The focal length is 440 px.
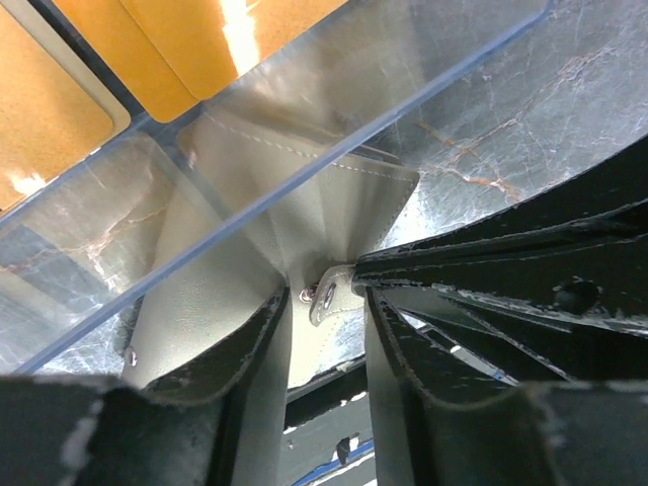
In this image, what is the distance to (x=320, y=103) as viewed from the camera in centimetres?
12.9

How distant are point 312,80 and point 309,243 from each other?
5.1 centimetres

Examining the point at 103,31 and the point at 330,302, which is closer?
the point at 103,31

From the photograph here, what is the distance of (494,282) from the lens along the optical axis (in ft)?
0.36

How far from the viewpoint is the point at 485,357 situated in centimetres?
14.6

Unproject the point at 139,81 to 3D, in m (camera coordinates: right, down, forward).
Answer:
(-0.038, -0.033, 0.091)

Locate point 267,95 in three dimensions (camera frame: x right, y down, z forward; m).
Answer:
(-0.016, -0.041, 0.123)

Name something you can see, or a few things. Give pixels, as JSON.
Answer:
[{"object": "clear plastic box", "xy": [302, 133]}]

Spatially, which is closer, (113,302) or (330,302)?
(113,302)

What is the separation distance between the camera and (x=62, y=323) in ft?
0.46

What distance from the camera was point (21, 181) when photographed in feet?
0.35

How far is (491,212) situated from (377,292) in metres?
0.09

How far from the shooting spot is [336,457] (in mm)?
273

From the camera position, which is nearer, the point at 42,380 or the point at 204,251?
the point at 42,380

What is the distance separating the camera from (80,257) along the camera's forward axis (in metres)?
0.13

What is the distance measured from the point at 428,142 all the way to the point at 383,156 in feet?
0.06

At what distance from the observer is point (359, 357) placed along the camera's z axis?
0.744 feet

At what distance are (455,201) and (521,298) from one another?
0.09 m
